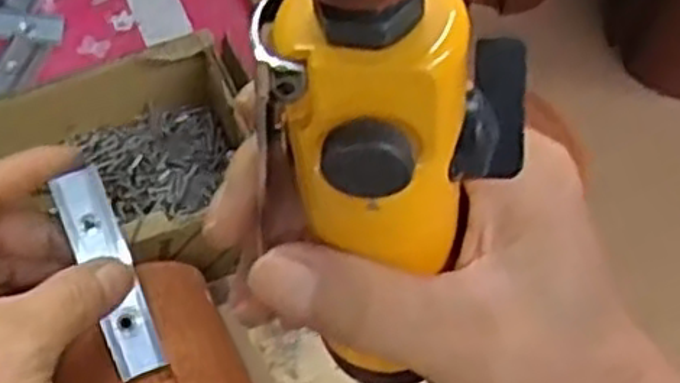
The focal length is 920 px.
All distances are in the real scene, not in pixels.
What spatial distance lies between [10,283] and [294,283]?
0.174 meters

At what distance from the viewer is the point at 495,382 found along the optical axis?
0.212 metres

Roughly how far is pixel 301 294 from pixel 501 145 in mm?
56

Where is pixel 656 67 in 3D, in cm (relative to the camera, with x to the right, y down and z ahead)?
(16.2, -6.4, 48.1)

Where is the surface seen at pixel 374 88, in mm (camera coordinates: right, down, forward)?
(6, -19, 169)

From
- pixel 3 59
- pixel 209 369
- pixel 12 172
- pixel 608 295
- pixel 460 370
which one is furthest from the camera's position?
pixel 3 59

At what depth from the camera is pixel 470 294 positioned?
21.2 cm

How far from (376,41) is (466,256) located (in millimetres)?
74

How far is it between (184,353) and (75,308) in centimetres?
5.0

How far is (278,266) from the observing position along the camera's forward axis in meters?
0.210

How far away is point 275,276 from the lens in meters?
0.210

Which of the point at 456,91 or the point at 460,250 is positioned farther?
the point at 460,250

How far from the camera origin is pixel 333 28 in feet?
0.545

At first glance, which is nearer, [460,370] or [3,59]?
[460,370]

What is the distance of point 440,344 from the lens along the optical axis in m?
0.208

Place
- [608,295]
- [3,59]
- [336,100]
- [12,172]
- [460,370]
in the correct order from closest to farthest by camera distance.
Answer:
[336,100] < [460,370] < [608,295] < [12,172] < [3,59]

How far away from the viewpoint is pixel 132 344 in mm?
336

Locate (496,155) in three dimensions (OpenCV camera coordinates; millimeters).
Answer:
(33, -8, 197)

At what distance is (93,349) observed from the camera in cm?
33.2

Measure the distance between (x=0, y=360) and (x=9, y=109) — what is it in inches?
8.14

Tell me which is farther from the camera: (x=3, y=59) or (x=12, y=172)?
(x=3, y=59)

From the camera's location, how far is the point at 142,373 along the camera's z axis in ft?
1.100

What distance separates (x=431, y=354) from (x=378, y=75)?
0.238 feet
